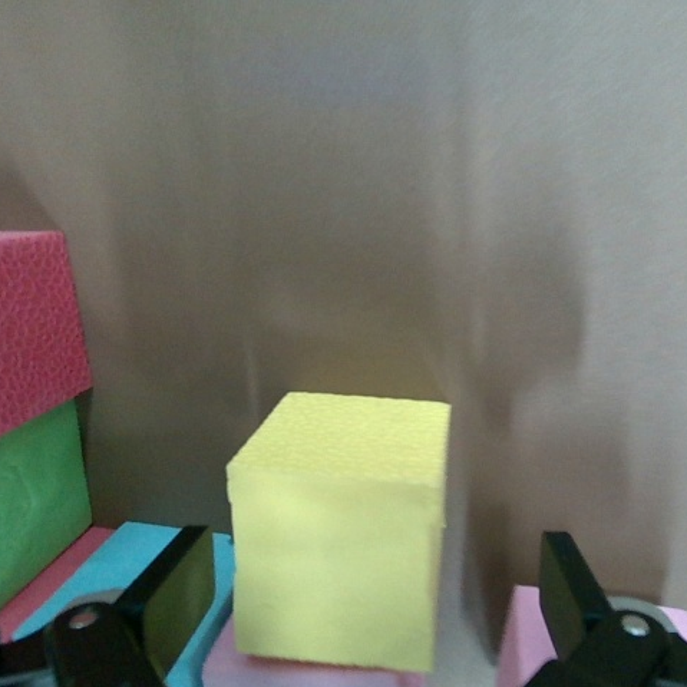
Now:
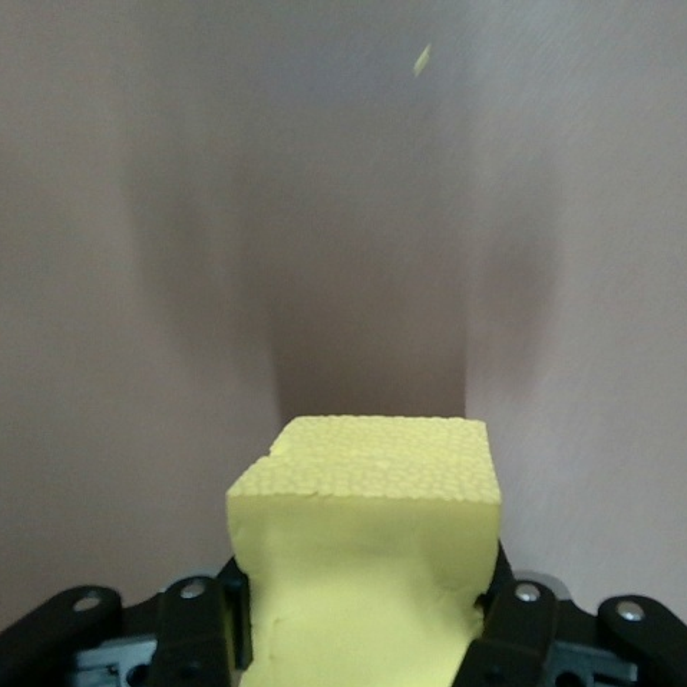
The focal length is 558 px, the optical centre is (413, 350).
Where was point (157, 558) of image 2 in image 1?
out of view
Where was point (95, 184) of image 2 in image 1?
out of view
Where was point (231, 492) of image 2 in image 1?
moved
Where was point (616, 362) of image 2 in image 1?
out of view
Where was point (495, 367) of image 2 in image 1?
out of view
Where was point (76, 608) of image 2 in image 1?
on the gripper
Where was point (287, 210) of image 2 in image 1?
out of view
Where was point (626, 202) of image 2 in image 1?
out of view
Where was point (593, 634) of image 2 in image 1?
on the gripper
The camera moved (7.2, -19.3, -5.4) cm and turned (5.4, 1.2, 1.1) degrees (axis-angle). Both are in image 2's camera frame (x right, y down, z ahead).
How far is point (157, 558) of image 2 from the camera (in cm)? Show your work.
Same point in image 1: out of view, so can't triangulate
Depth: about 22.4 cm
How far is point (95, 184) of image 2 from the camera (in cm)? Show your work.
Same point in image 1: out of view, so can't triangulate
Depth: about 19.5 cm
